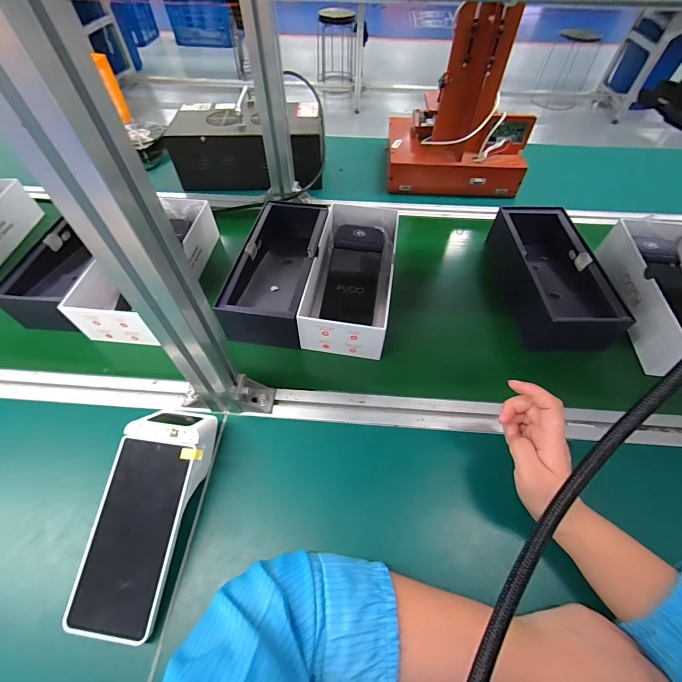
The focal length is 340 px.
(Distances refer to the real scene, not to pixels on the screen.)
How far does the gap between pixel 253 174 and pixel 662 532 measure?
875mm

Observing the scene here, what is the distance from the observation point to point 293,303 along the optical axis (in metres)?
0.459

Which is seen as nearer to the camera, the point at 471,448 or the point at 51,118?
the point at 51,118

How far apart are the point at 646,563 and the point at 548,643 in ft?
0.385

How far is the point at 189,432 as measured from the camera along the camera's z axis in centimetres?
35.2

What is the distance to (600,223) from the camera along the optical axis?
0.623m

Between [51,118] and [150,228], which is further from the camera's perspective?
[150,228]

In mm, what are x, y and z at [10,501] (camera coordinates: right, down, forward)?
(-369, 180, 378)

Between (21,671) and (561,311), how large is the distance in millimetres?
709

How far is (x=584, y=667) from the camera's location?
0.266 meters

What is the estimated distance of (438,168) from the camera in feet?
2.251

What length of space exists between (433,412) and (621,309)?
289 mm

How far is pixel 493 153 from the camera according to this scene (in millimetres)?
677

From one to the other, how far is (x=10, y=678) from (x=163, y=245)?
1.307ft

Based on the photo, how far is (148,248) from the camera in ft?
0.755

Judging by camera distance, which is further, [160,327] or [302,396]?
[302,396]

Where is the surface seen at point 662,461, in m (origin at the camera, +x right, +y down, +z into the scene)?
(0.389, 0.146, 0.410)

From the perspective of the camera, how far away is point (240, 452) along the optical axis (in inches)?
15.91

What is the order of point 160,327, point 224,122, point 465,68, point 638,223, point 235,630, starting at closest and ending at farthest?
point 235,630 → point 160,327 → point 638,223 → point 465,68 → point 224,122

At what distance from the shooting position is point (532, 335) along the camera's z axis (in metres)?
0.484

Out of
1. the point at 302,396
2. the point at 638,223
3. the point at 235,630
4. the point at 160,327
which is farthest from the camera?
the point at 638,223

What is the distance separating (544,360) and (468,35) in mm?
549

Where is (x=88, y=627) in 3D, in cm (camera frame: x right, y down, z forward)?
(-22.4, 25.3, 29.9)
